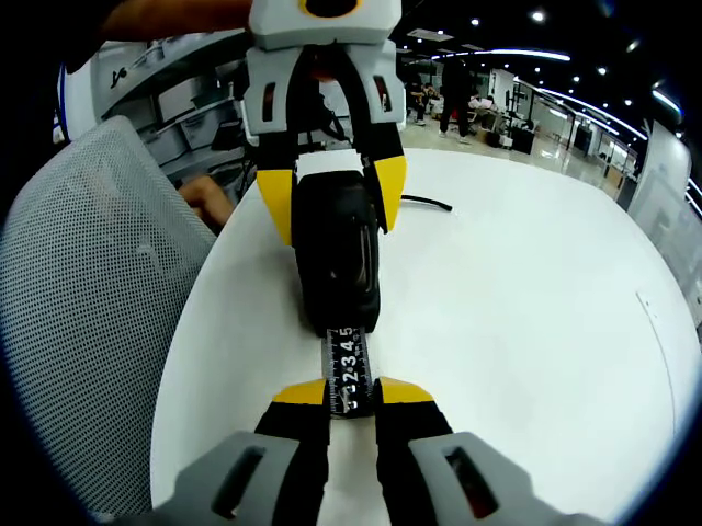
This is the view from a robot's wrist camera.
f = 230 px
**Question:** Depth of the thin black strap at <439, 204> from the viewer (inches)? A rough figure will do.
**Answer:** About 10 inches.

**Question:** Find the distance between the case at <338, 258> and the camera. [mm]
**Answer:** 117 millimeters from the camera.

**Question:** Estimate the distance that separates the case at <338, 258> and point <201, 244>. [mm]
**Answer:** Looks like 198 millimeters.

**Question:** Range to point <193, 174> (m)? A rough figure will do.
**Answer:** It's 0.87 meters away.

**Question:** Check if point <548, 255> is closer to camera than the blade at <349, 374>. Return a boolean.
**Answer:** false

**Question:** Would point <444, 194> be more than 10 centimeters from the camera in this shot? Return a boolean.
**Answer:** true

